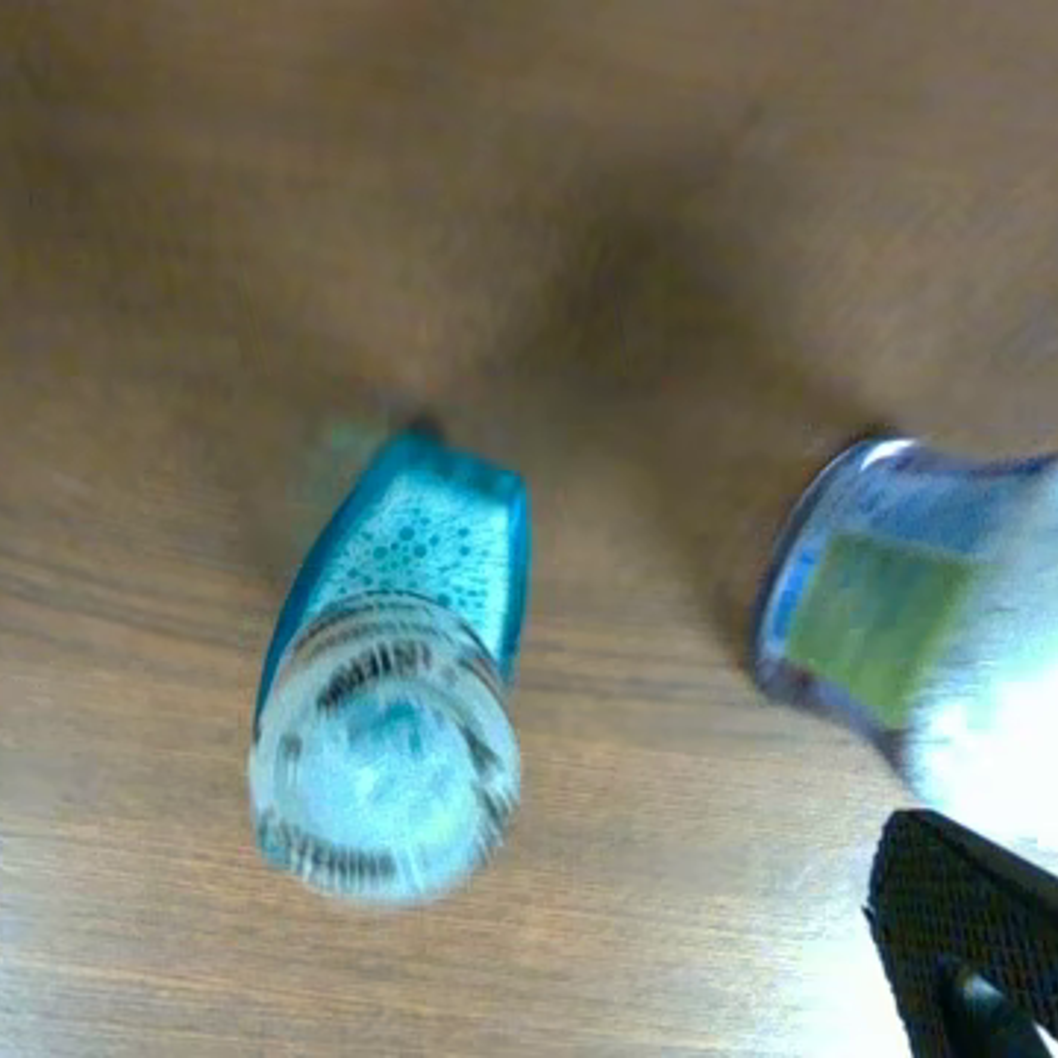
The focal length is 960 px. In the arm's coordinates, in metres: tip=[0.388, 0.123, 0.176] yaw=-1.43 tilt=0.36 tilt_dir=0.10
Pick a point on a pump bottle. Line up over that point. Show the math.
Pump bottle: pixel (1015, 630)
Going straight down, the gripper lands at: (420, 587)
Offset right in the picture: about 0.111 m
Offset up in the picture: about 0.008 m (measured in the arm's xy plane; from this camera angle, the point appears below the landing spot)
Picture right, in the arm's axes = (cos(yaw), sin(yaw)) = (cos(-1.43), sin(-1.43)) = (0.140, -0.990)
Picture up, in the arm's axes = (-sin(yaw), cos(yaw)) = (0.990, 0.140)
Move = offset right * picture right + offset up * picture up = 0.111 * (0.140, -0.990) + 0.008 * (0.990, 0.140) = (0.023, -0.109) m
Target = tip + move = (0.388, 0.123) + (0.023, -0.109) = (0.411, 0.014) m
Length of the move = sqrt(0.023^2 + (-0.109)^2) = 0.111 m
Lined up to begin with (within 0.02 m)? 0.111 >= 0.02, so no
